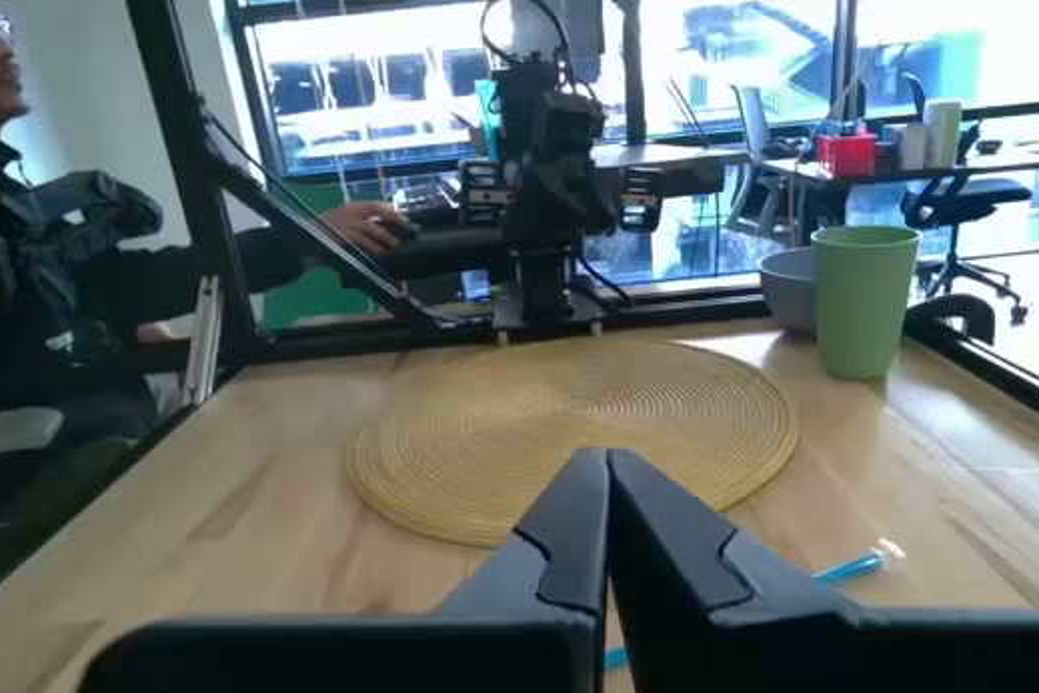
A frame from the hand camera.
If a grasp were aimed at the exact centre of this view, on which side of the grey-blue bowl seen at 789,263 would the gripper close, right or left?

left

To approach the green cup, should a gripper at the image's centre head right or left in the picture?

right

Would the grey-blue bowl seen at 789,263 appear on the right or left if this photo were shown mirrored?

left

